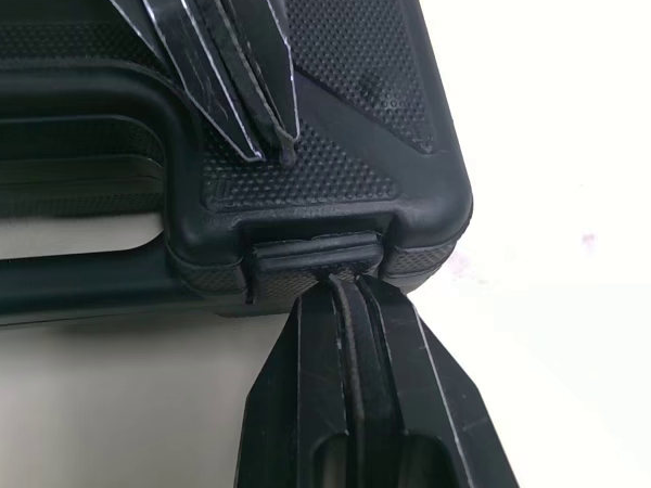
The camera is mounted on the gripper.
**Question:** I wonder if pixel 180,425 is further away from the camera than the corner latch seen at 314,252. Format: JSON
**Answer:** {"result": true}

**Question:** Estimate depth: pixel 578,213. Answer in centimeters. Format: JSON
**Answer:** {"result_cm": 14.9}

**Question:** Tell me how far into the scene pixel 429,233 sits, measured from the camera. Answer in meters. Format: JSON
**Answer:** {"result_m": 0.088}

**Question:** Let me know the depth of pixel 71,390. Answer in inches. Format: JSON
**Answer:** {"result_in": 4.4}

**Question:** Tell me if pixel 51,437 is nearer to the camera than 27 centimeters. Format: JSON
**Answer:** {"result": true}

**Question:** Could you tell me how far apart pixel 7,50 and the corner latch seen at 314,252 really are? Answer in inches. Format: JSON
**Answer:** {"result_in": 3.1}

